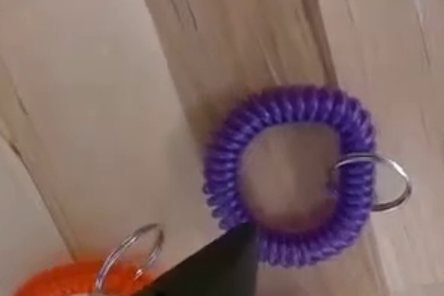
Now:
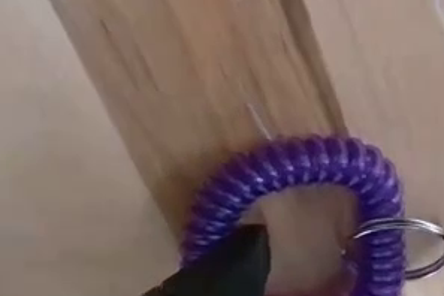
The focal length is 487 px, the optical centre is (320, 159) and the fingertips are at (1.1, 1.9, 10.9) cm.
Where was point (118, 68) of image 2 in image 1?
[174, 21]
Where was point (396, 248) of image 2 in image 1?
[368, 179]
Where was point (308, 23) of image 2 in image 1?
[316, 0]
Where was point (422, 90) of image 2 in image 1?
[398, 60]
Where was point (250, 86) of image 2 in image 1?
[268, 43]
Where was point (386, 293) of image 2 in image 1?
[357, 214]
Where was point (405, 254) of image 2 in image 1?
[374, 185]
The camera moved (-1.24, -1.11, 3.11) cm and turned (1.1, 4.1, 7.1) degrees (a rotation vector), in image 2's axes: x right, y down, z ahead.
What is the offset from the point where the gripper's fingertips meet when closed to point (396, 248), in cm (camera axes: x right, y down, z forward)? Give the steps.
In image 1: (368, 179)
Lens distortion: small
With the camera's turn undone = (368, 179) rotated by (-1.1, -4.1, -7.1) degrees = (336, 184)
Disparity in y = 184 - 248 = -64 px
Pixels from centre = 184 - 159 = 25 px
Depth = (focal length × move down - pixels from centre × move ahead) / disparity = (487 × (-1.11) - 25 × 3.11) / (-64) = (-540.57 - 77.75) / (-64) = -618.32 / (-64) = 9.7 cm
Right of the camera = (x - centre x) × depth / focal length = (396 - 320) × 9.7 / 487 = 1.5 cm
Down from the camera = (y - centre y) × depth / focal length = (248 - 159) × 9.7 / 487 = 1.8 cm
From the fingertips = (right, down, depth) - fingertips = (1.5, 1.8, 9.7) - (1.1, 1.9, 10.9) = (0.4, -0.1, -1.2) cm
Between the fingers? yes
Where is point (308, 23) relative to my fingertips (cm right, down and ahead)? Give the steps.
In image 1: (316, 0)
Lens distortion: small
With the camera's turn undone = (316, 0) rotated by (-1.1, -4.1, -7.1) degrees = (262, 13)
Disparity in x = 262 - 308 = -46 px
Pixels from centre = 262 - 320 = -58 px
Depth = (focal length × move right - pixels from centre × move ahead) / disparity = (487 × (-1.24) - (-58) × 3.11) / (-46) = (-603.88 - (-180.38)) / (-46) = -423.5 / (-46) = 9.2 cm
Right of the camera = (x - centre x) × depth / focal length = (308 - 320) × 9.2 / 487 = -0.2 cm
Down from the camera = (y - centre y) × depth / focal length = (23 - 159) × 9.2 / 487 = -2.6 cm
From the fingertips = (right, down, depth) - fingertips = (-0.2, -2.6, 9.2) - (1.1, 1.9, 10.9) = (-1.3, -4.5, -1.7) cm
Between the fingers? no
